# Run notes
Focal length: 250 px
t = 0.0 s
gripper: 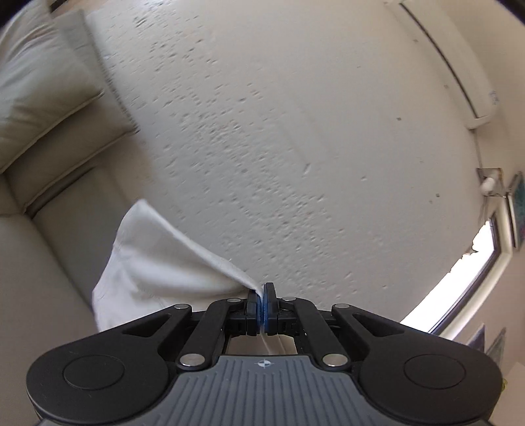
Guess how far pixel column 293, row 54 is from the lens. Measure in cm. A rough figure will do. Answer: By my estimate, pixel column 293, row 54 is 73 cm from the camera.
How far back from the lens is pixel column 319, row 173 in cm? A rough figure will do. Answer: The distance between the lens and pixel column 319, row 173 is 80 cm.
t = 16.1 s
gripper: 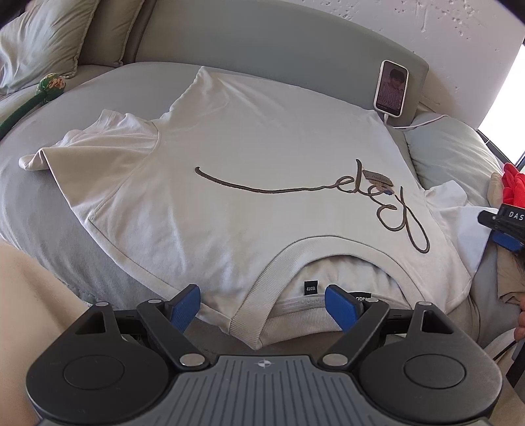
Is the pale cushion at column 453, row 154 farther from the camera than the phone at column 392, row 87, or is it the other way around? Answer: Checking the pale cushion at column 453, row 154 against the phone at column 392, row 87, the farther from the camera turns out to be the phone.
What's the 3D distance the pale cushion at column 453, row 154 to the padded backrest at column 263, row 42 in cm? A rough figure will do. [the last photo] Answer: The pale cushion at column 453, row 154 and the padded backrest at column 263, row 42 are 53 cm apart.
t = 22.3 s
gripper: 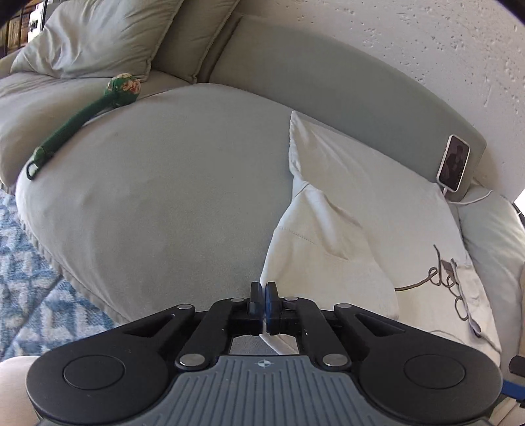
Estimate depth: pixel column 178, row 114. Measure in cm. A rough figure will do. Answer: From the lens, pixel column 178, row 114 is about 37 cm away.
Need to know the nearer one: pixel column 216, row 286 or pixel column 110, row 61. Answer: Between pixel column 216, row 286 and pixel column 110, row 61, the one that comes first in depth is pixel column 216, row 286.
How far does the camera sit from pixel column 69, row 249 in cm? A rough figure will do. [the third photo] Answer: The depth of pixel column 69, row 249 is 17 cm.
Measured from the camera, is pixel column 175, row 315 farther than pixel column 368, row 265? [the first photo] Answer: No
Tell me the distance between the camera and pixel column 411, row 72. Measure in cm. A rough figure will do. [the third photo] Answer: Pixel column 411, row 72 appears at a camera distance of 53 cm.
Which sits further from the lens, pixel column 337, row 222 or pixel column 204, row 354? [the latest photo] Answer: Between pixel column 204, row 354 and pixel column 337, row 222, the greater distance from the camera belongs to pixel column 337, row 222.
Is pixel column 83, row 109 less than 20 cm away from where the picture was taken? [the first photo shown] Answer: No
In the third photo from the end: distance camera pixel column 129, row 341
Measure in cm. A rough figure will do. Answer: The z-distance from the camera to pixel column 129, row 341 is 6 cm.
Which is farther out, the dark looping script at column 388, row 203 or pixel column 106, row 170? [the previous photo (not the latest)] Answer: Seen from the camera, of the dark looping script at column 388, row 203 and pixel column 106, row 170 the further one is the dark looping script at column 388, row 203.
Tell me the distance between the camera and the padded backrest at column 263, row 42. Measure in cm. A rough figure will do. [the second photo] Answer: The padded backrest at column 263, row 42 sits 50 cm from the camera.
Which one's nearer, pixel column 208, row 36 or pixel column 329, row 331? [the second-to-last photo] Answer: Of pixel column 208, row 36 and pixel column 329, row 331, the lower depth value goes to pixel column 329, row 331.
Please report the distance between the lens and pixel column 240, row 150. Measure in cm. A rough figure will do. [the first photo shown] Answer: Pixel column 240, row 150 lies at roughly 75 cm from the camera.
